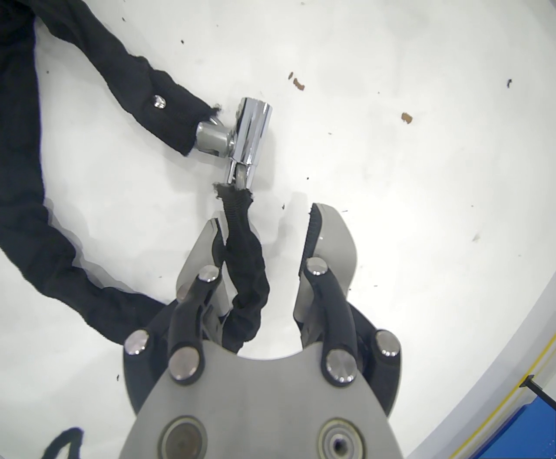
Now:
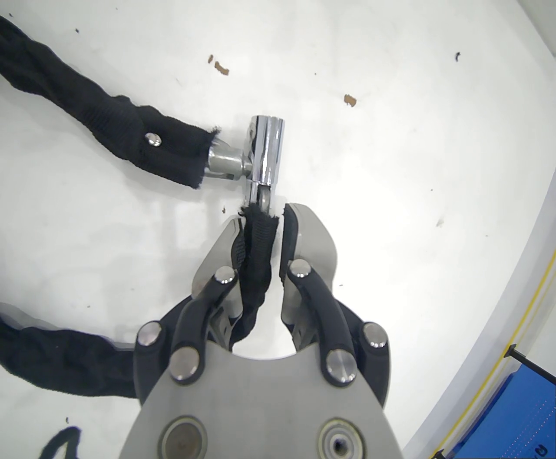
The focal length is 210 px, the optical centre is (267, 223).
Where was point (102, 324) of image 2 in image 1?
[169, 294]
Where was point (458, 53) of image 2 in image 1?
[509, 80]
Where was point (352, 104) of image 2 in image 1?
[408, 121]
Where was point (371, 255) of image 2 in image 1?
[407, 262]
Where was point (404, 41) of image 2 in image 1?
[461, 67]
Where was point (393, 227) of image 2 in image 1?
[431, 238]
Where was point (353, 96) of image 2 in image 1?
[410, 114]
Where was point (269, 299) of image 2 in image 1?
hidden
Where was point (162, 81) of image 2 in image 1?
[249, 91]
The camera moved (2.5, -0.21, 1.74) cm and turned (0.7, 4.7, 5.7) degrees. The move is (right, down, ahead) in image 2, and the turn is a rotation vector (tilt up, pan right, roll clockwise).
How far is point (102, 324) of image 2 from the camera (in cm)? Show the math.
Match in image 1: (169, 294)
Lens distortion: small
Without the rotation = (169, 294) rotated by (-0.7, -4.7, -5.7) degrees = (155, 311)
Parallax in x = 155 - 102 = 53 px
Pixels from centre = 155 - 267 = -112 px
Depth = (focal length × move right - pixels from centre × move ahead) / parallax = (210 × 2.5 - (-112) × 1.74) / 53 = (525 - (-194.88)) / 53 = 719.88 / 53 = 13.6 cm
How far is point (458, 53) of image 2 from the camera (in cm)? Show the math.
Match in image 1: (509, 80)
Lens distortion: too large to triangulate
Depth ≈ 13.7 cm
